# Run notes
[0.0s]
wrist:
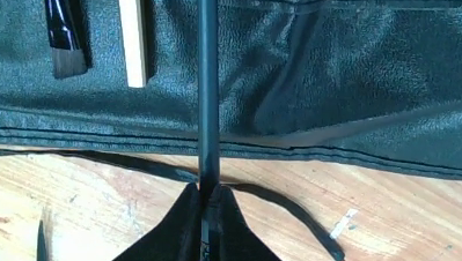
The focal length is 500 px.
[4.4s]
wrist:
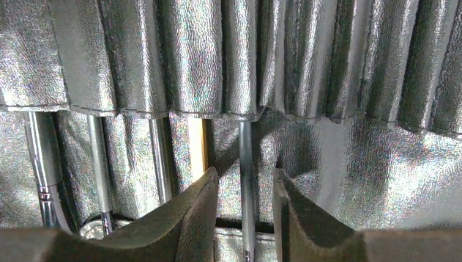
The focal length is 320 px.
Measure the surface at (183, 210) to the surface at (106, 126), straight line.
About 0.079 m.
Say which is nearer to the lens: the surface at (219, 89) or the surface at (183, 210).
The surface at (183, 210).
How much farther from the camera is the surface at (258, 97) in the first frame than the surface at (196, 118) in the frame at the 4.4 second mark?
0.030 m.
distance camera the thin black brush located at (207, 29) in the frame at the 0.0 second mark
About 0.130 m.
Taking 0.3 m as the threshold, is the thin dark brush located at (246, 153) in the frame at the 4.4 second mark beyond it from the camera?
No.
